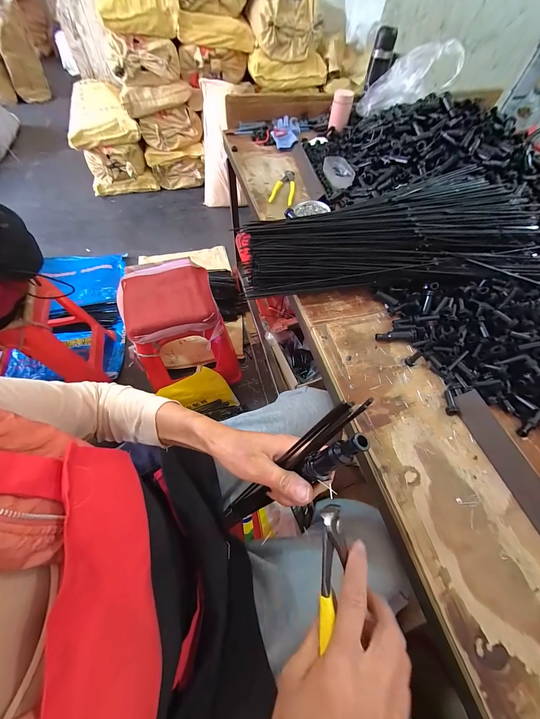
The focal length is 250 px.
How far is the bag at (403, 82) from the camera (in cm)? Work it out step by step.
Endpoints: (356, 103), (463, 66)
Physical size ≈ 34.3 cm
Size in pixels = √((463 − 356)² + (103 − 66)²) = 113 px
Depth = focal length × physical size / size in pixels = 250 × 34.3 / 113 = 75.9 cm
